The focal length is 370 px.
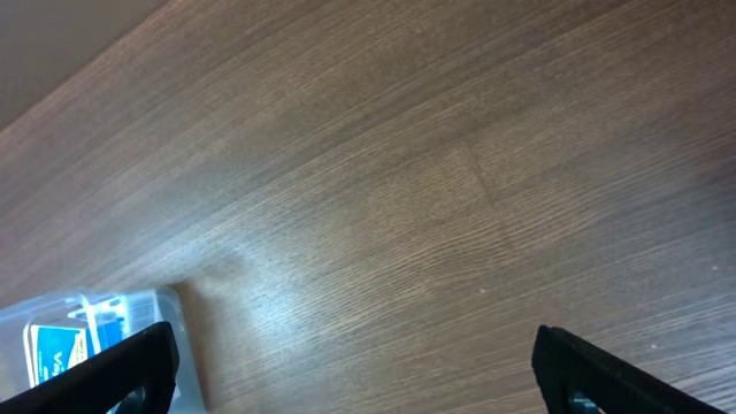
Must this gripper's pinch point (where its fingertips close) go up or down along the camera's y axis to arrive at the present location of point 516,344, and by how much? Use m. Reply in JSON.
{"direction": "down", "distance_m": 0.072}

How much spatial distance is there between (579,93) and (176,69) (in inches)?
14.95

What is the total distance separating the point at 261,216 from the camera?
351 mm

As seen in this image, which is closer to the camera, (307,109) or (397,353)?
(397,353)

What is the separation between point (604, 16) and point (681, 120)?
0.315 feet

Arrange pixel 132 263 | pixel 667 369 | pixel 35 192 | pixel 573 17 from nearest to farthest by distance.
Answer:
pixel 667 369, pixel 573 17, pixel 132 263, pixel 35 192

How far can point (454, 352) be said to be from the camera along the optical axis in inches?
11.71

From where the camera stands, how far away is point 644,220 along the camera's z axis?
0.879ft

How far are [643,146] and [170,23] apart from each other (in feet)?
1.49

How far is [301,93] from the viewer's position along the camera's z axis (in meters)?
0.35

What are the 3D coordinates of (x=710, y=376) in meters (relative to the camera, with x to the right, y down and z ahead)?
(0.235, 0.117, 0.252)

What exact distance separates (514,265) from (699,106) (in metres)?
0.17

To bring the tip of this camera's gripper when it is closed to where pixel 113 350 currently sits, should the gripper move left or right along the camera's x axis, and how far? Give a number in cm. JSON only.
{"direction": "left", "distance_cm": 5.0}

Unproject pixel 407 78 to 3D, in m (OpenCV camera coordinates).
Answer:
(0.037, -0.109, 0.321)

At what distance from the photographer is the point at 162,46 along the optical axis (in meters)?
0.39

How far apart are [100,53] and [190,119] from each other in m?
0.15

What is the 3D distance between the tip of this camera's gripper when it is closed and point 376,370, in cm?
24.2

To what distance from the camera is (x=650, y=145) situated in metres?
0.27

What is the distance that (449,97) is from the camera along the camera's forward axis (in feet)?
1.02

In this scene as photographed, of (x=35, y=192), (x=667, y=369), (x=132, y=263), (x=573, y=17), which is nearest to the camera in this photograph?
(x=667, y=369)

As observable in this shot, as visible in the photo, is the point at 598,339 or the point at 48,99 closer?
the point at 598,339

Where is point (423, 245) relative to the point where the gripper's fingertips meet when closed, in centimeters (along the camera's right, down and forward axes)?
(4.9, -0.2, 21.4)

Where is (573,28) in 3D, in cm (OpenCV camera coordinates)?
(16.3, -13.8, 28.9)

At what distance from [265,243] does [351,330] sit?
11.2cm

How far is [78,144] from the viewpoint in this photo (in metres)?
0.42

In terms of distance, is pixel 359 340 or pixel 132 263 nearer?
pixel 359 340

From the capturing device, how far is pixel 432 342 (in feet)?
0.99
